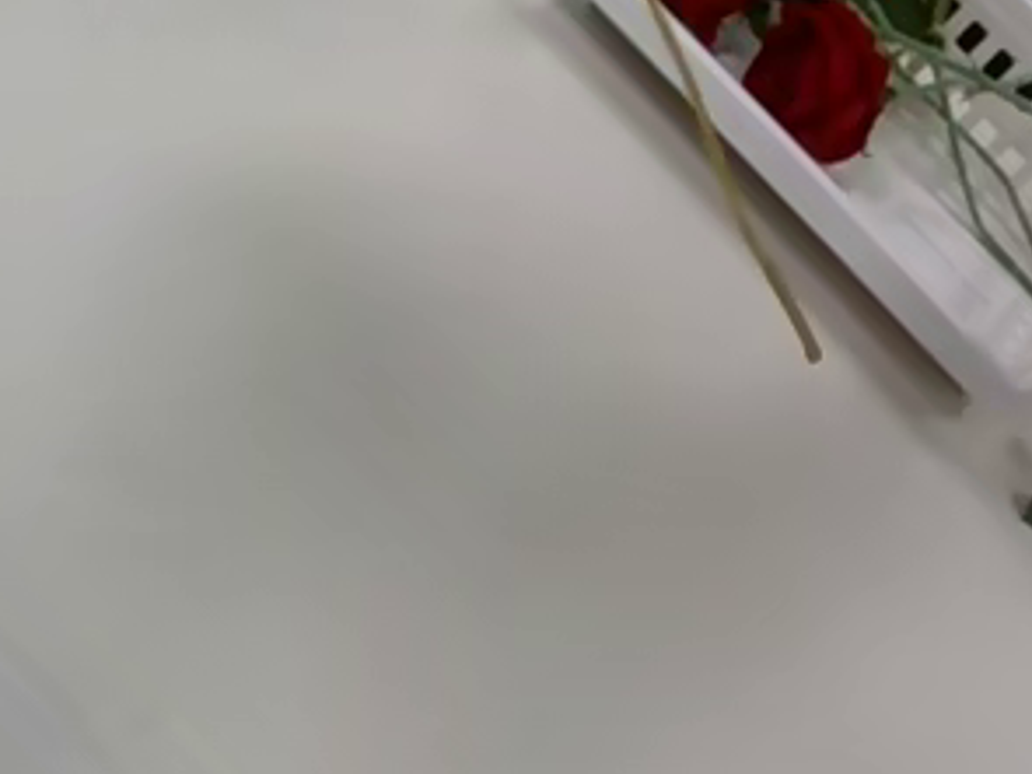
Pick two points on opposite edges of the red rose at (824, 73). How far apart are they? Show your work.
Actual size ≈ 7.1 cm
Edge pixels: (776, 25), (872, 122)
Size in the image = √((872 − 776)² + (122 − 25)²) = 136 px
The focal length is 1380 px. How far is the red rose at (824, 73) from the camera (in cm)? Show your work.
Depth = focal length × actual size / size in the image = 1380 × 7.1 / 136 = 72.0 cm
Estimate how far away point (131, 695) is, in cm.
34.3
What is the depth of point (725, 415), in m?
0.58
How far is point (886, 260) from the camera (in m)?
0.67
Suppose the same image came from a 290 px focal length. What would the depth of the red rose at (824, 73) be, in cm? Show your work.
Depth = focal length × actual size / size in the image = 290 × 7.1 / 136 = 15.1 cm
